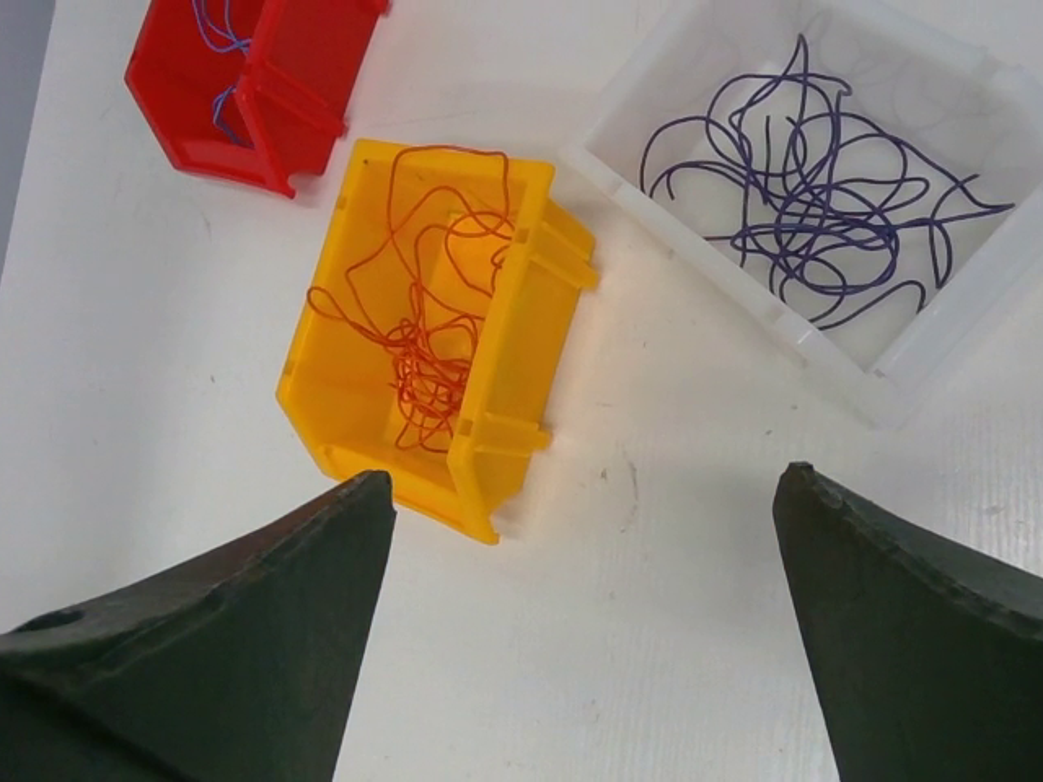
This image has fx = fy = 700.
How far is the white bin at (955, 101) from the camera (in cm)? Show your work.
Real size: about 11.8 cm
Opposite edges: (726, 292), (949, 40)
Size in pixels = sqrt((949 - 726)^2 + (292 - 40)^2) = 337 px
Distance from the camera = focal length * real size / size in pixels = 700 * 11.8 / 337 = 24.5 cm
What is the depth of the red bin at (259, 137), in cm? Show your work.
Real size: about 13.6 cm
Opposite edges: (134, 49), (347, 100)
Size in pixels = sqrt((347 - 134)^2 + (100 - 49)^2) = 219 px
Distance from the camera = focal length * real size / size in pixels = 700 * 13.6 / 219 = 43.5 cm
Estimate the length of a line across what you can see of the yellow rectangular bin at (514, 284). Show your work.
Real size: about 13.1 cm
Opposite edges: (312, 288), (556, 365)
Size in pixels = sqrt((556 - 312)^2 + (365 - 288)^2) = 256 px
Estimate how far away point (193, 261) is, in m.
0.519
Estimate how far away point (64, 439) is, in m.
0.551
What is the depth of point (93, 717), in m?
0.059
